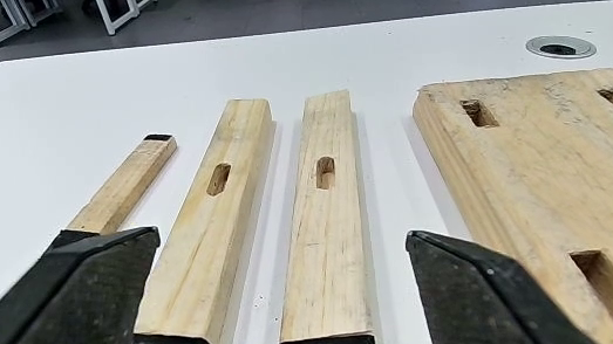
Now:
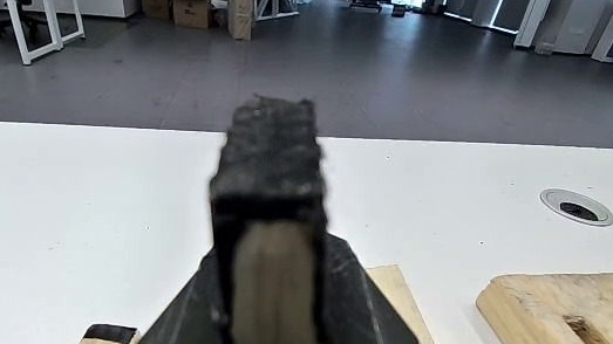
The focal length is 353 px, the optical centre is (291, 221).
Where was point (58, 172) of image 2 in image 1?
[129, 74]
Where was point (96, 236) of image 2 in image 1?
[154, 105]
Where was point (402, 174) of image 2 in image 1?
[394, 43]
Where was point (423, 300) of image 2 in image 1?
[375, 119]
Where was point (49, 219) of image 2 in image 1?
[126, 99]
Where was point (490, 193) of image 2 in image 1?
[473, 46]
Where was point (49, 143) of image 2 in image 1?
[123, 58]
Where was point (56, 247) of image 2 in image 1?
[131, 112]
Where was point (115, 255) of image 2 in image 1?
[165, 113]
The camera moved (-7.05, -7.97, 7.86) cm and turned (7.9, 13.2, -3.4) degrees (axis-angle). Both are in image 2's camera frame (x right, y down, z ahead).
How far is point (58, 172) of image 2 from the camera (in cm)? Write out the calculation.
In image 1: (129, 74)
Lens distortion: small
Without the rotation = (129, 74) rotated by (-7.9, -13.2, 3.4) degrees = (38, 100)
Shift in y = 100 - 172 = -72 px
Pixels from centre = 100 - 221 = -121 px
Depth = (focal length * move down - pixels from centre * move ahead) / shift = (353 * (-7.97) - (-121) * 7.86) / (-72) = (-2813.41 - (-951.06)) / (-72) = -1862.35 / (-72) = 25.9 cm
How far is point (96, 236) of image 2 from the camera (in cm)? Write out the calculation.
In image 1: (154, 105)
Lens distortion: small
Without the rotation = (154, 105) rotated by (-7.9, -13.2, 3.4) degrees = (64, 135)
Shift in y = 135 - 236 = -101 px
Pixels from centre = 135 - 221 = -86 px
Depth = (focal length * move down - pixels from centre * move ahead) / shift = (353 * (-7.97) - (-86) * 7.86) / (-101) = (-2813.41 - (-675.96)) / (-101) = -2137.45 / (-101) = 21.2 cm
